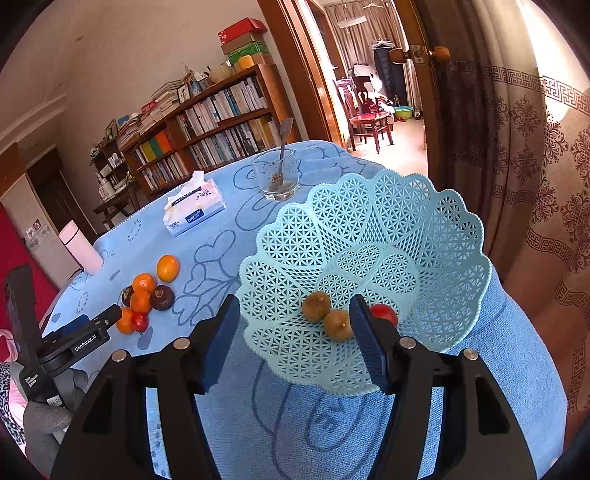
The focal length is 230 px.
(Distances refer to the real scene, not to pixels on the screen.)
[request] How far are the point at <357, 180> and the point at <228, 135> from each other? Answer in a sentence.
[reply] The distance separating the point at <357, 180> and the point at <228, 135> is roughly 133.5 cm.
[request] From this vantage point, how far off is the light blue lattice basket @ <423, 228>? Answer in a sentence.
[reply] In camera coordinates, the light blue lattice basket @ <423, 228> has a depth of 19.4 cm.
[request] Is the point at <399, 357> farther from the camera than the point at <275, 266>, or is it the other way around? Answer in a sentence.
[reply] When the point at <399, 357> and the point at <275, 266> are compared by camera distance, the farther is the point at <275, 266>.
